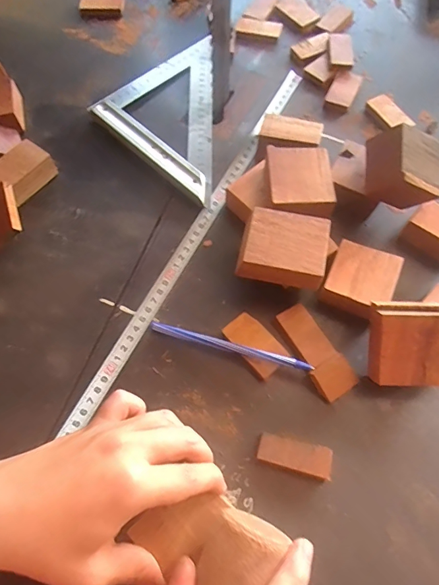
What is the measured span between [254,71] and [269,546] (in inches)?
19.27

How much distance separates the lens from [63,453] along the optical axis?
0.258 m

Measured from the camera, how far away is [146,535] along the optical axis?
0.935ft

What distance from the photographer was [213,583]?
0.788 feet

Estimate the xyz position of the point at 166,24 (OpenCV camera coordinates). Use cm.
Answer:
(-6.7, -34.1, 54.4)

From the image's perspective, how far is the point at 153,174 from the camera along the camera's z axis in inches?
17.09

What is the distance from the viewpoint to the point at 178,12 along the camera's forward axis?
558mm

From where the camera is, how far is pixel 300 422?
1.120ft

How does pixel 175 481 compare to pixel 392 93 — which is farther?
pixel 392 93

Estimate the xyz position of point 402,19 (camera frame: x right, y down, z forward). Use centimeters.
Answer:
(23.5, -35.1, 55.0)

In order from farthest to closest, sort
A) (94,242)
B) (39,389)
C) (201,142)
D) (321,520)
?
1. (201,142)
2. (94,242)
3. (39,389)
4. (321,520)

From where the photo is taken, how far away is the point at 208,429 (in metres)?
0.341

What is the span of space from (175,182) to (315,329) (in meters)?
0.198

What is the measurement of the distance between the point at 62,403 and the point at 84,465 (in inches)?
4.58

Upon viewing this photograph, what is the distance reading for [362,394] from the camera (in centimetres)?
35.1

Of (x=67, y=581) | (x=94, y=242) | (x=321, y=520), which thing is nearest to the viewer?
(x=67, y=581)

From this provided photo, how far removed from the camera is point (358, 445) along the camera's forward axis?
0.334 meters

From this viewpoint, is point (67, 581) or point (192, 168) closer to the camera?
point (67, 581)

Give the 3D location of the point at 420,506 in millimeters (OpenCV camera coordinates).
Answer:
(148, 158, 315)

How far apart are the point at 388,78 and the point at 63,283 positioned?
0.438m

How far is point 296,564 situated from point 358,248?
249mm

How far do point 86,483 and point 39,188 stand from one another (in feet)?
1.017
